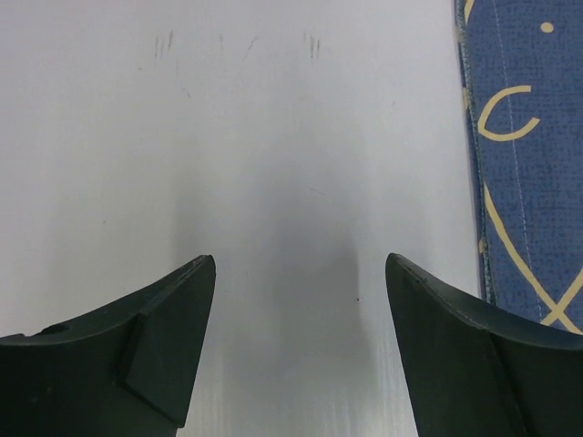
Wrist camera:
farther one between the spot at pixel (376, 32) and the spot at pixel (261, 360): the spot at pixel (376, 32)
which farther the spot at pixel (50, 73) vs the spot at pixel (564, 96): the spot at pixel (50, 73)
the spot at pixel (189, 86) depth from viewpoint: 0.21 meters
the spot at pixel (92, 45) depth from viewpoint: 0.22 meters
